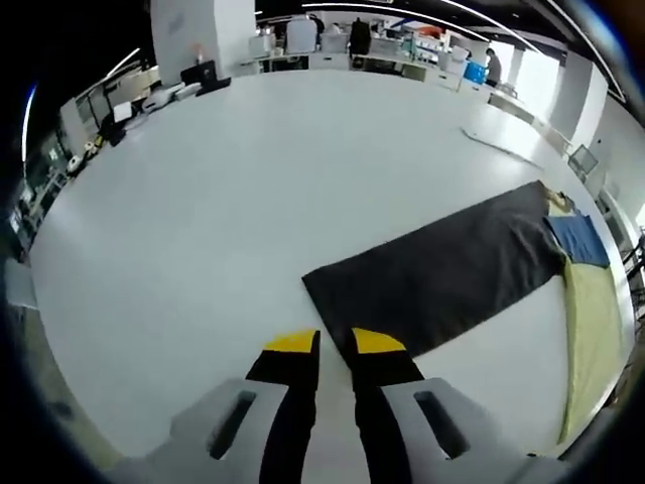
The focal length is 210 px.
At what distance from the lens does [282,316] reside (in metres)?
0.142

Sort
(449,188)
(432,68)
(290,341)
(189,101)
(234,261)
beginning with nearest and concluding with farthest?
(290,341) < (234,261) < (449,188) < (189,101) < (432,68)

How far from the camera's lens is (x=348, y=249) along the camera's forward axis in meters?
0.176

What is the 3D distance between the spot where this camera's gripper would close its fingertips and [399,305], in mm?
57

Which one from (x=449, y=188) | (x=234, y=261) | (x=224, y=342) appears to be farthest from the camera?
(x=449, y=188)

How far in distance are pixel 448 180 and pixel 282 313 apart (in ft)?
0.806

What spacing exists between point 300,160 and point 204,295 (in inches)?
7.47

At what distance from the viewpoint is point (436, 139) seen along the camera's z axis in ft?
1.023

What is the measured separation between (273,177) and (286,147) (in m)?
0.070

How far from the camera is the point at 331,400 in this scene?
4.22 inches

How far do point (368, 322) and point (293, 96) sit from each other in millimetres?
521

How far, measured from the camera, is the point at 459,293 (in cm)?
14.8

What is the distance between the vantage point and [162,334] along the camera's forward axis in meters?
0.122

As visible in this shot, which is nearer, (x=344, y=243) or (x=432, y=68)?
(x=344, y=243)

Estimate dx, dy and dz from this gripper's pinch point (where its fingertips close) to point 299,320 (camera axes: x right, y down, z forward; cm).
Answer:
(-2.0, 0.6, 1.6)

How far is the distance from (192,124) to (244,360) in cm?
51.3

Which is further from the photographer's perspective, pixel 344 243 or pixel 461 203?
pixel 461 203

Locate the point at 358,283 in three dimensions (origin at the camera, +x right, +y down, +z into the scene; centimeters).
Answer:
(2.0, 3.4, 15.7)

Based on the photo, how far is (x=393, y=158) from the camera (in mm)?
261

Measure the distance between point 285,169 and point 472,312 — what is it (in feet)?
0.793

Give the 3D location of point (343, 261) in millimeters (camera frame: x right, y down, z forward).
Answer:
(9, 18, 169)

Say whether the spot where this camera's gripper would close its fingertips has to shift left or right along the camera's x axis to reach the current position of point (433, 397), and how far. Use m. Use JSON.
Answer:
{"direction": "right", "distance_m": 0.038}

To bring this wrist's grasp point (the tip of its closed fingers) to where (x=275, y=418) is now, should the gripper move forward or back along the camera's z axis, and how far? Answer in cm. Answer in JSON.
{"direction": "back", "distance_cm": 8.4}

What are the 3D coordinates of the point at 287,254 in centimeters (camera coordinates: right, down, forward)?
(-3.6, 1.3, 17.2)

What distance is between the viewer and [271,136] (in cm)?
29.7

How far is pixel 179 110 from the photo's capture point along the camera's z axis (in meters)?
0.493

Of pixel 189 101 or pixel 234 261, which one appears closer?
pixel 234 261
